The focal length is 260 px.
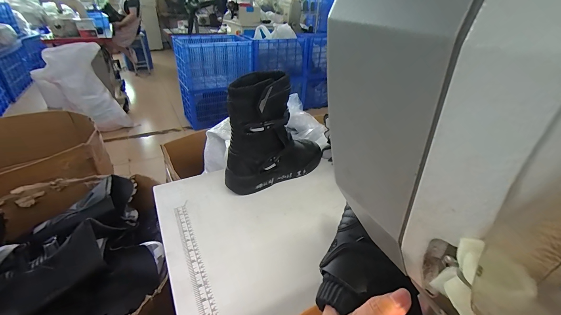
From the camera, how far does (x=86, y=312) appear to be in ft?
2.062

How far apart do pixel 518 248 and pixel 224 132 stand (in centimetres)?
100.6

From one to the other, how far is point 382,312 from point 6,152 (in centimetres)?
176.9

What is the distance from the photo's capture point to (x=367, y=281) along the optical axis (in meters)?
0.220

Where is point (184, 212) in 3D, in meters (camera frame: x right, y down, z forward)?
(-0.217, 0.124, 0.582)

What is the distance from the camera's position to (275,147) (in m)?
0.622

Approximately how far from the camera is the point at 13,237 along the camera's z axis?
77.2 centimetres

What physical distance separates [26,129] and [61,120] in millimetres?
146

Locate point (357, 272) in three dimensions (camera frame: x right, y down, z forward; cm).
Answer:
(6.8, 10.2, 22.7)

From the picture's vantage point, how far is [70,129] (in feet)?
4.364

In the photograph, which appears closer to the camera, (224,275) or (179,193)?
(224,275)

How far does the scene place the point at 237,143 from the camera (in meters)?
0.600

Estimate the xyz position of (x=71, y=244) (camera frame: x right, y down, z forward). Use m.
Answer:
(-0.577, 0.240, 0.714)

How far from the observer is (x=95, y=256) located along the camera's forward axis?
2.333 feet

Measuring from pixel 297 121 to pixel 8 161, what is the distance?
142.7cm

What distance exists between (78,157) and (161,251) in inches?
26.37

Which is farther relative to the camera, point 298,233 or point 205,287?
point 298,233

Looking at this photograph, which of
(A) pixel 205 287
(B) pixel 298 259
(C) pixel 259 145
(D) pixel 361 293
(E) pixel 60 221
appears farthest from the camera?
(E) pixel 60 221

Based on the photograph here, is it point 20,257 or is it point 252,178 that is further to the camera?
point 20,257

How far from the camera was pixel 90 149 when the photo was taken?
110.4 centimetres

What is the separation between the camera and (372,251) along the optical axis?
0.774 feet

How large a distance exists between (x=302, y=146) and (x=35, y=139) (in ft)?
4.609

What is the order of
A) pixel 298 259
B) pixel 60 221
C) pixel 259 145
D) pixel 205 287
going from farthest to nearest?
1. pixel 60 221
2. pixel 259 145
3. pixel 298 259
4. pixel 205 287
